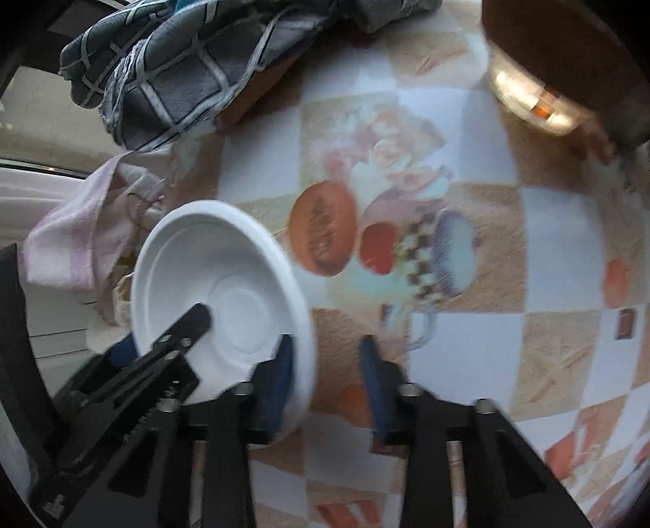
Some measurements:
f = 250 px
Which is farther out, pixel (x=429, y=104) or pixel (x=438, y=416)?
pixel (x=429, y=104)

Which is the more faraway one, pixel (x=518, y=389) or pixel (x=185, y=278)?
pixel (x=185, y=278)

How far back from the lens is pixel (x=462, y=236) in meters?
0.109

